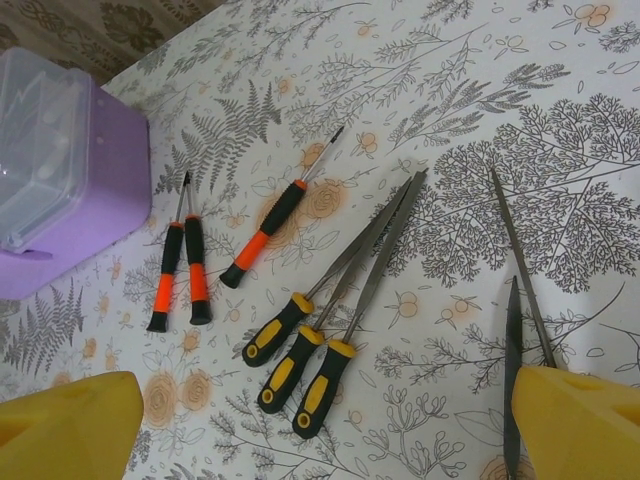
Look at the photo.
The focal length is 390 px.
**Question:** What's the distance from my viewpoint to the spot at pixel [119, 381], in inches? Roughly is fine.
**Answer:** Roughly 3 in.

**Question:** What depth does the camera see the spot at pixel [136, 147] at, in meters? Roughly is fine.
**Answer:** About 0.39 m from the camera.

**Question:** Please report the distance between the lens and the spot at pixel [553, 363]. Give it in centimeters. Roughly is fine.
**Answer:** Depth: 18 cm.

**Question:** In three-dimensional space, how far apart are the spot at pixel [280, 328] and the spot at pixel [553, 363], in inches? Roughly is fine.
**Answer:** 6 in

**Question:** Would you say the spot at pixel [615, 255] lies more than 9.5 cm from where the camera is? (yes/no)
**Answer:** yes

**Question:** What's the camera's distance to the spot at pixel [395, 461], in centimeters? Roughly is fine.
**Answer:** About 21 cm from the camera.

